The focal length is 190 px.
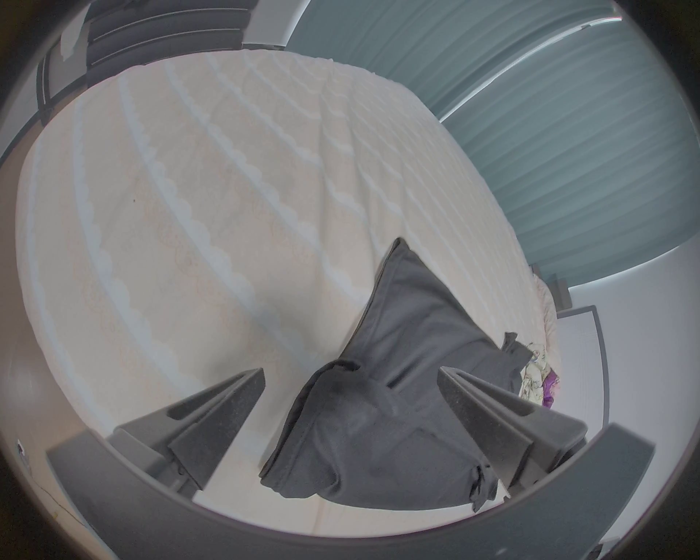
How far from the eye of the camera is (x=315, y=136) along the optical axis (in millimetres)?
220

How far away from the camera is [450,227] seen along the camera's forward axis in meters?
0.358

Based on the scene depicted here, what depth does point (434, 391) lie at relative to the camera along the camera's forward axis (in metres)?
0.203

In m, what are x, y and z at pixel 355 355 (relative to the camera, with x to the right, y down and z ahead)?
(0.005, 0.067, 0.163)

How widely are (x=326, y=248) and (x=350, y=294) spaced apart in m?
0.050

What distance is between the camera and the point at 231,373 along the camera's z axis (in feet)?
0.371

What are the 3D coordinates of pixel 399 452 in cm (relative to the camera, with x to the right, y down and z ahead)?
(5.3, 18.4, 15.5)

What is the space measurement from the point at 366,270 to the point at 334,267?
0.119ft

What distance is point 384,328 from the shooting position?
0.189m

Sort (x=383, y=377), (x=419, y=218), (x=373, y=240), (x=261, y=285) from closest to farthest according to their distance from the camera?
(x=261, y=285)
(x=383, y=377)
(x=373, y=240)
(x=419, y=218)

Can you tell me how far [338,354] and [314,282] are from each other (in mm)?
67

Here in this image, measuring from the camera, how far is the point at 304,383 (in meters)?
0.138

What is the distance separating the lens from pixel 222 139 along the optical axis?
0.153m

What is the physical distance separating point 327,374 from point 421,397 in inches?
4.91

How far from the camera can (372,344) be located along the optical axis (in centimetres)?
17.7

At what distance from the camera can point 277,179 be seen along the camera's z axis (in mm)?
175

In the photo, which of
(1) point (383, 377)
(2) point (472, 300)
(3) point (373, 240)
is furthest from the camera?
(2) point (472, 300)

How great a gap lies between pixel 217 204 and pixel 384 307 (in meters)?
0.188

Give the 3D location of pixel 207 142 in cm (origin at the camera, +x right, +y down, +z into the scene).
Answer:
(-15.0, -14.7, 14.2)

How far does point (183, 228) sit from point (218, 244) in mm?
34

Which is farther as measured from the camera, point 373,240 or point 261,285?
point 373,240

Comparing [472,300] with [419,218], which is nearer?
[419,218]
